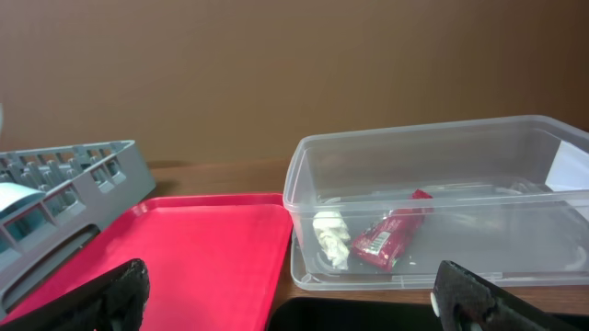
Operator: which way to nudge the arm for the red snack wrapper, left or right
Options: left | right
Robot: right
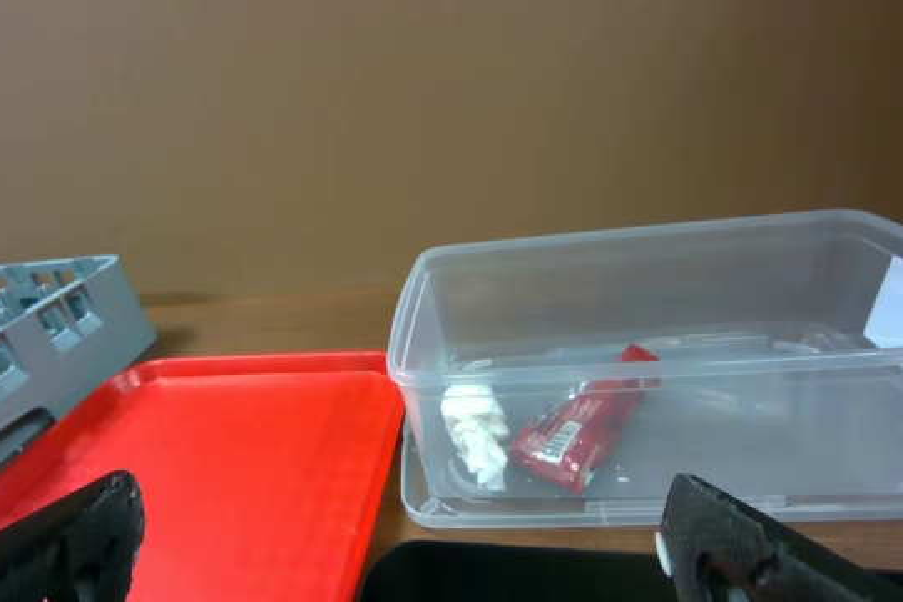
Operator: which way to nudge the arm for the red snack wrapper, left or right
Options: left | right
Robot: right
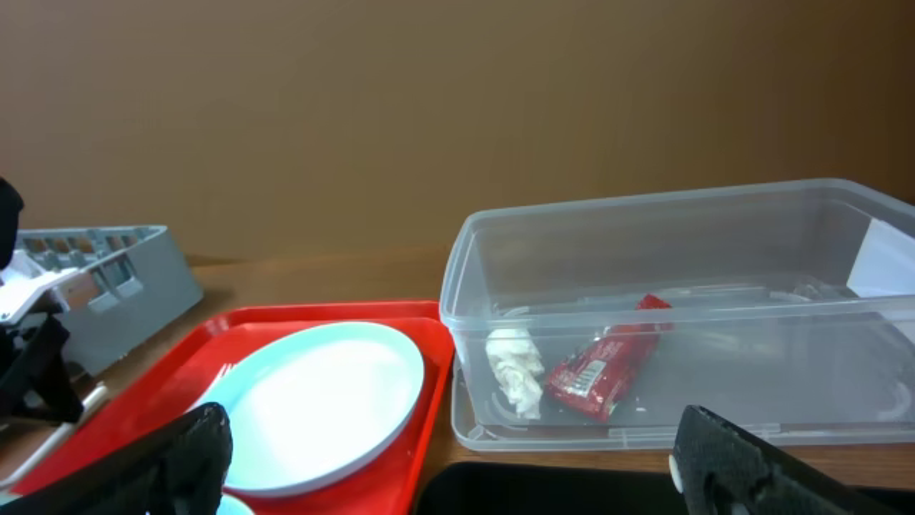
Operator: which way to nudge the arm for the red snack wrapper, left or right
Options: right | left
Robot: right
